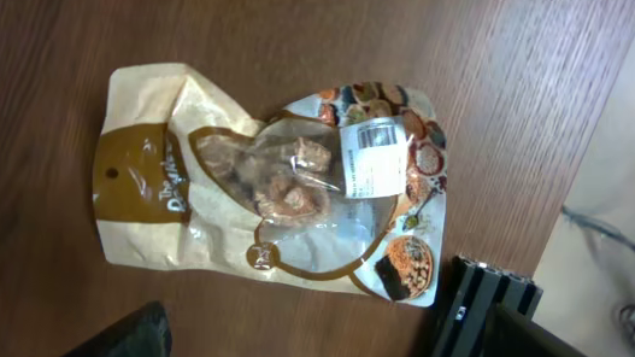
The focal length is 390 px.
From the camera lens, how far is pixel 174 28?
27.3cm

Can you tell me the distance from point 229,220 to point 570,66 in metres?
0.26

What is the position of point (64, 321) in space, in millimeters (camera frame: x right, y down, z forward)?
(-195, 110, 304)

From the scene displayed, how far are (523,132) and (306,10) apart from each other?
0.18 meters

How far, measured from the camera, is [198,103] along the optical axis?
9.35 inches

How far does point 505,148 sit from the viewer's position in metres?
0.28

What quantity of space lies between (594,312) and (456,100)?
1.11 m

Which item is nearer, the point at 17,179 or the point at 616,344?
the point at 17,179

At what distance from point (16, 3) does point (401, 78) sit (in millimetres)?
272

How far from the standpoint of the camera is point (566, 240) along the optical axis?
1.02 m

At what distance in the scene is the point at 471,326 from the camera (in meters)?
0.28

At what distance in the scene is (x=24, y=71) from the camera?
279mm

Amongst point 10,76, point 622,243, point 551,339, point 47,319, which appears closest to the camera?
point 551,339

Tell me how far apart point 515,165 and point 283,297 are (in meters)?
0.20

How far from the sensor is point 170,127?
9.49 inches

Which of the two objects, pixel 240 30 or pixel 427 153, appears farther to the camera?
pixel 240 30

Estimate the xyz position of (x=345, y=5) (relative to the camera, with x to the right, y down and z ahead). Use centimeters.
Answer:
(1.9, -11.9, 26.8)

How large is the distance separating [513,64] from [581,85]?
5.2 centimetres

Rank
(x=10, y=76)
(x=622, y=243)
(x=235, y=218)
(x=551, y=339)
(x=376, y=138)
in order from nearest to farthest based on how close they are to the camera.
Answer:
(x=551, y=339) < (x=376, y=138) < (x=235, y=218) < (x=10, y=76) < (x=622, y=243)

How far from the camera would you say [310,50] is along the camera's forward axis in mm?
273

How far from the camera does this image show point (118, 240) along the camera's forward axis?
0.890ft

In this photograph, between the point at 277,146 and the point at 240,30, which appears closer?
the point at 277,146

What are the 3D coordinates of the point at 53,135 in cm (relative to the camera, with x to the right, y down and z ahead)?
(-19.0, -3.1, 28.5)
